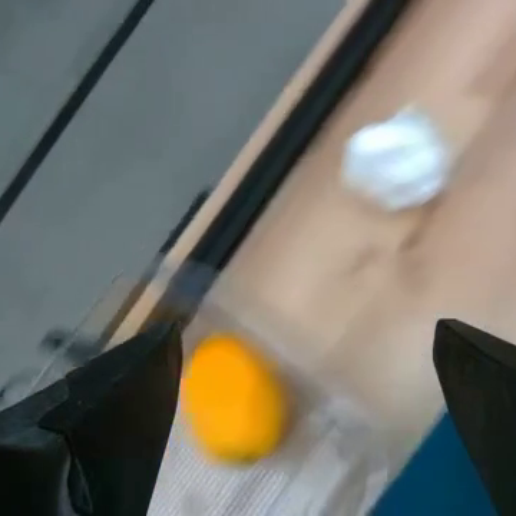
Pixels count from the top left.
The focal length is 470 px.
The orange fruit located at (230, 399) has a width of 2 inches.
The orange fruit located at (230, 399) is at a depth of 10 inches.
